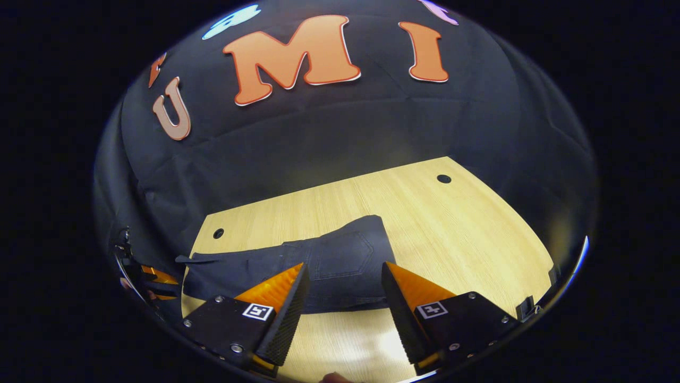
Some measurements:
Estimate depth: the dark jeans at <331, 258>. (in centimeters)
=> Maybe 32.1 cm.
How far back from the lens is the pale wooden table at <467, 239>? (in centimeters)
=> The pale wooden table at <467, 239> sits about 33.4 cm away.
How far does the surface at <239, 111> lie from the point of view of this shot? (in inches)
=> About 15.2 in from the camera.
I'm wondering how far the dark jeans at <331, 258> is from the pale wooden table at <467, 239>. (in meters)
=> About 0.340 m apart.
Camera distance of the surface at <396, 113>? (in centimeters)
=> About 46.7 cm from the camera.
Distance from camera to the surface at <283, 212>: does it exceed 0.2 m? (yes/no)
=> yes
